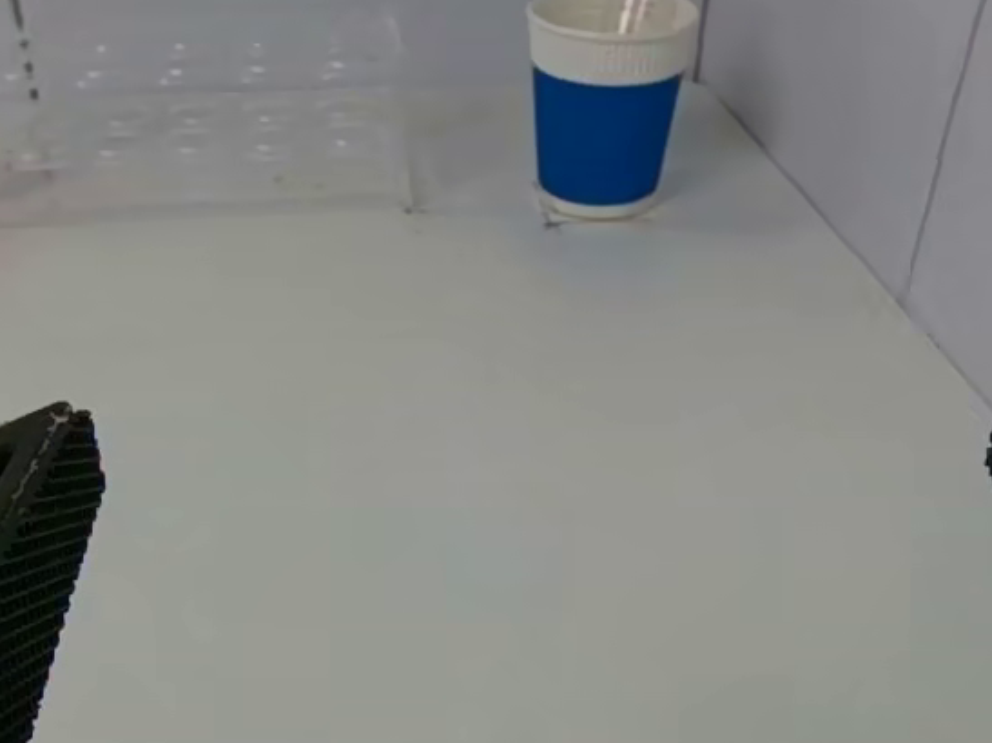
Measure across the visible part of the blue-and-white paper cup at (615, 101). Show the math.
Actual size ≈ 6.3 cm
Endpoints: (534, 101), (675, 101)
Size in the image = 675 - 534 = 141 px
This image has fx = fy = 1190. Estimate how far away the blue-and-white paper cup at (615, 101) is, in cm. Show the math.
Distance from the camera = focal length × actual size / size in the image = 1190 × 6.3 / 141 = 53.2 cm
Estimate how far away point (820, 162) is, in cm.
56.5
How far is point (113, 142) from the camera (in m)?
0.577
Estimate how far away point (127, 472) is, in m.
0.403
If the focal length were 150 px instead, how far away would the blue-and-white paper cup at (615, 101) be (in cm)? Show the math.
Distance from the camera = focal length × actual size / size in the image = 150 × 6.3 / 141 = 6.7 cm
